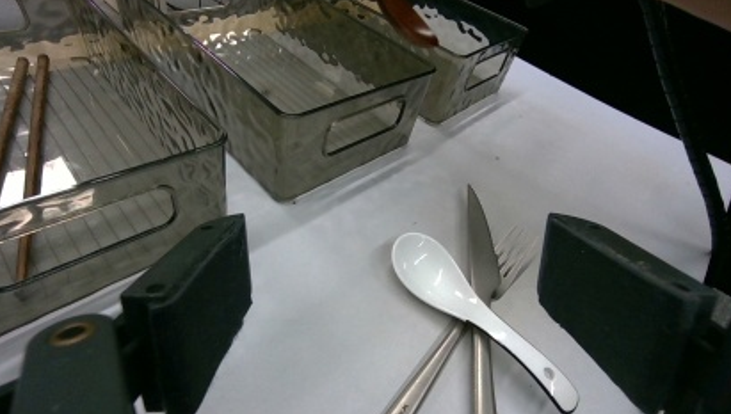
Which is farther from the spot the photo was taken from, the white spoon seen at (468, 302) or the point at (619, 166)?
The point at (619, 166).
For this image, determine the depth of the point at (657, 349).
67 mm.
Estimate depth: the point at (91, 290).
203 mm.
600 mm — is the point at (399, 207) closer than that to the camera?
Yep.
